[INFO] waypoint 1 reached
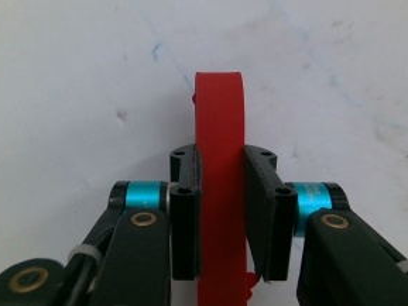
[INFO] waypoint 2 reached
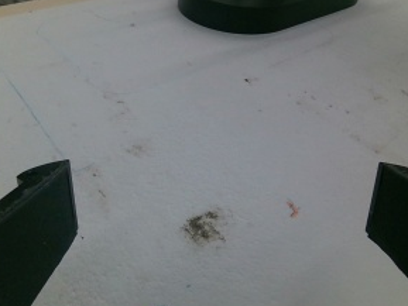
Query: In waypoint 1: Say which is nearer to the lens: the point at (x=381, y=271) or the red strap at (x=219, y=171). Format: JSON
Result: {"answer": "point at (x=381, y=271)"}
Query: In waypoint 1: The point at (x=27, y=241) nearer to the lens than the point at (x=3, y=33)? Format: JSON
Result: {"answer": true}
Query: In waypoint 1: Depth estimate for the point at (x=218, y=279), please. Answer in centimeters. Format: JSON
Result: {"answer_cm": 8.6}
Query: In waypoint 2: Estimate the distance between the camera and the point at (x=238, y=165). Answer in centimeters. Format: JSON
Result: {"answer_cm": 20.7}
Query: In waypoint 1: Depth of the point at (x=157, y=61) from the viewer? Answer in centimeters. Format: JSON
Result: {"answer_cm": 13.8}
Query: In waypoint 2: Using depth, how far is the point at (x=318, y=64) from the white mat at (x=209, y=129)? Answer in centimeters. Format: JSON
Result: {"answer_cm": 15.6}
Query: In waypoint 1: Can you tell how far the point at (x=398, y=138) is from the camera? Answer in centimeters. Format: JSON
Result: {"answer_cm": 13.0}
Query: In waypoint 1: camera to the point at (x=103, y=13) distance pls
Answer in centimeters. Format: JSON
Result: {"answer_cm": 14.4}
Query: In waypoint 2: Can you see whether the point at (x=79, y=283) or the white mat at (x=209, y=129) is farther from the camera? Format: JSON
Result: {"answer": "white mat at (x=209, y=129)"}
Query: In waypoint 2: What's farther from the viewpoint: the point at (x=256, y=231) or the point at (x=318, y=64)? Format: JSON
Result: {"answer": "point at (x=318, y=64)"}
